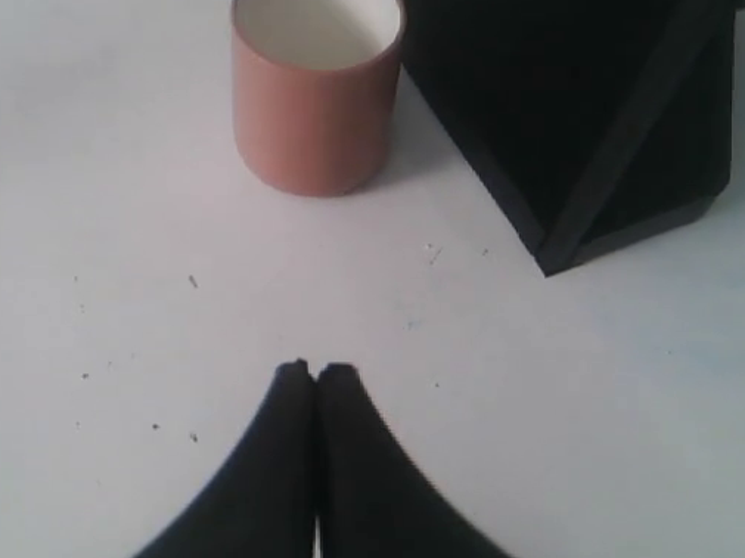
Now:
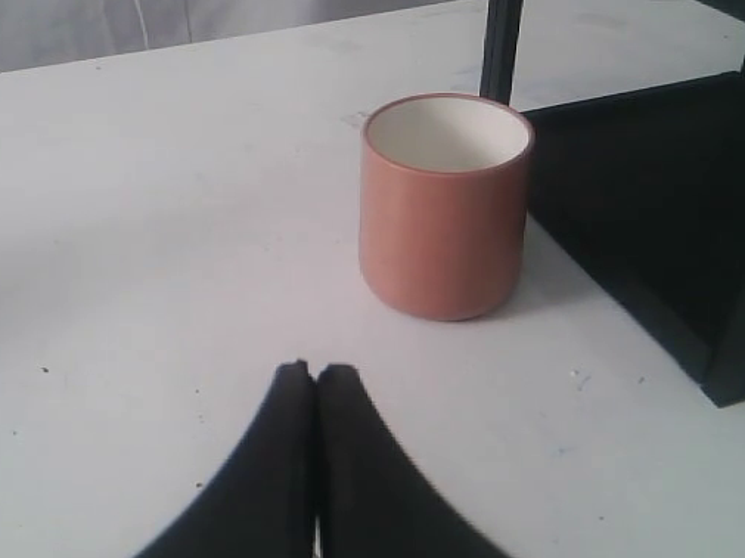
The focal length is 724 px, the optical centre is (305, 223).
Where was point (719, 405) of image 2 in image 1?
[547, 274]
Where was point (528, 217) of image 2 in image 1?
[400, 71]
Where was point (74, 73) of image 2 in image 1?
out of view
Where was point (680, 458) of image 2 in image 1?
[508, 326]
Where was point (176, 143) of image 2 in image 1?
out of view
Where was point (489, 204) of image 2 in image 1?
[358, 99]
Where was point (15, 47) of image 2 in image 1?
out of view
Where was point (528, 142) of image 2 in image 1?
[400, 26]
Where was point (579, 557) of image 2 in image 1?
[415, 420]
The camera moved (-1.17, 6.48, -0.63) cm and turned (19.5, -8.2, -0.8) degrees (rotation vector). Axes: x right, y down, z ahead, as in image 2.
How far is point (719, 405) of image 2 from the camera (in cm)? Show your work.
Match in image 1: (547, 274)
Lens distortion: small
Without the rotation = (547, 274) rotated by (-19.5, 8.2, 0.8) degrees = (696, 556)
Shift in y = 556 − 405 = 151 px
Pixels from centre = 556 − 223 = 333 px
Depth = (focal length × move down − pixels from centre × move ahead) ÷ shift = (724 × 6.48 − 333 × (-0.63)) ÷ 151 = (4691.52 − (-209.79)) ÷ 151 = 4901.31 ÷ 151 = 32.5 cm
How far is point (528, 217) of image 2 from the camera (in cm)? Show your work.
Match in image 1: (400, 71)
Lens distortion: small
Without the rotation = (400, 71) rotated by (-19.5, 8.2, 0.8) degrees = (508, 322)
Shift in y = 322 − 217 = 105 px
Pixels from centre = 322 − 223 = 99 px
Depth = (focal length × move down − pixels from centre × move ahead) ÷ shift = (724 × 6.48 − 99 × (-0.63)) ÷ 105 = (4691.52 − (-62.37)) ÷ 105 = 4753.89 ÷ 105 = 45.3 cm
